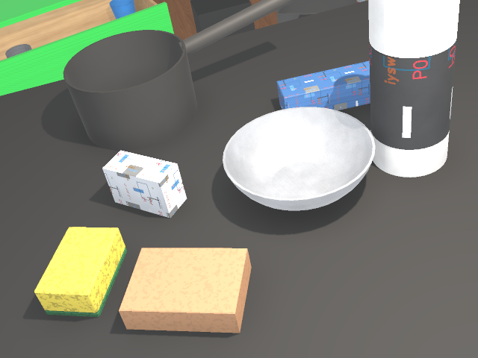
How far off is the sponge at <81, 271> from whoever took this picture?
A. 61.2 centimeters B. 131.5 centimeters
A. 61.2 centimeters
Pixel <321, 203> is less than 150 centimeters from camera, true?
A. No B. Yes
B. Yes
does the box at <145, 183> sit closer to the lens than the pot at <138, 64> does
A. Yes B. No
A. Yes
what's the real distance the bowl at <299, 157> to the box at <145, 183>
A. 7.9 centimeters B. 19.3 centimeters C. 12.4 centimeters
B. 19.3 centimeters
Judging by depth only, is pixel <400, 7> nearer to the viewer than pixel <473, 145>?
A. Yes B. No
A. Yes
